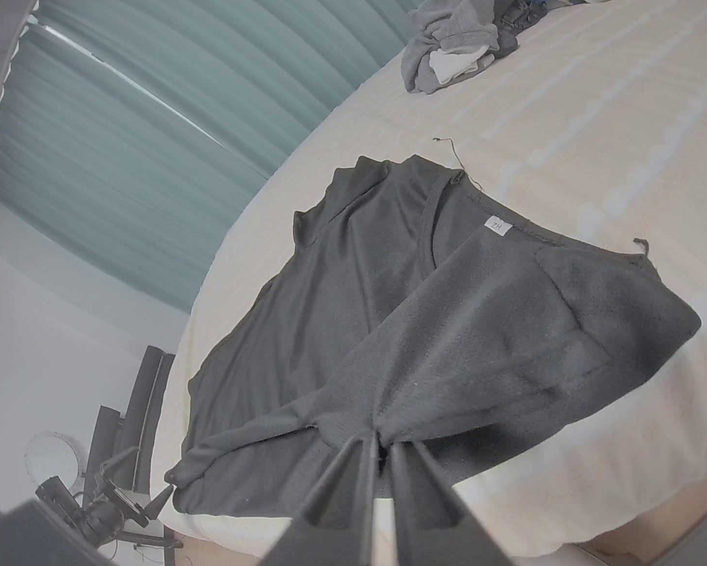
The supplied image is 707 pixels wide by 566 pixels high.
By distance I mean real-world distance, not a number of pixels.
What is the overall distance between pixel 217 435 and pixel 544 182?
0.412 metres

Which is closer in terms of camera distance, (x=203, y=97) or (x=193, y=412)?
(x=193, y=412)

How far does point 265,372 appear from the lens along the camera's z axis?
0.886ft

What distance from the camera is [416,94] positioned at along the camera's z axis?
40.7cm

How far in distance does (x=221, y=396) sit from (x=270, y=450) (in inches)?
7.35

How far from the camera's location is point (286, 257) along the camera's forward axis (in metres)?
0.420

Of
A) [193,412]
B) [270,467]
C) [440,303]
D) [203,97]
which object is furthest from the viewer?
[203,97]

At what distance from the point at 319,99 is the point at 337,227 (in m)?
1.454

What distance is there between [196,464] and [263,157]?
1.656 m

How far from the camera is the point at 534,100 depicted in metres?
0.189

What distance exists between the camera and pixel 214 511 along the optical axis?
0.707 ft

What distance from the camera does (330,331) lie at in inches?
8.69

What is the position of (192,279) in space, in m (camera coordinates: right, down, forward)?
(-1.478, -0.048, 2.117)

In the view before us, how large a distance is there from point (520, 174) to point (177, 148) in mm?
1959

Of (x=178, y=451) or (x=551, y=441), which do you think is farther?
(x=178, y=451)

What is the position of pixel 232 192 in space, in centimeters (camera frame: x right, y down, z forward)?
(-84.3, -62.9, 163.9)

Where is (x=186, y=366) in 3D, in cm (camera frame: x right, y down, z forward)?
(-49.2, 23.3, 64.5)

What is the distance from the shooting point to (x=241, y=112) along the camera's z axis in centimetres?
131.6

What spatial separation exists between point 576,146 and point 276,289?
0.356 m

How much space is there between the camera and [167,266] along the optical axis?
1984 millimetres

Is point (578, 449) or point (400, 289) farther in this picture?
point (400, 289)

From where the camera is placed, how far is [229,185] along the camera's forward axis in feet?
5.278

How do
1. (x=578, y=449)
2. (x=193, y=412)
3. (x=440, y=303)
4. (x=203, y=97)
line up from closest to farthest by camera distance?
1. (x=578, y=449)
2. (x=440, y=303)
3. (x=193, y=412)
4. (x=203, y=97)
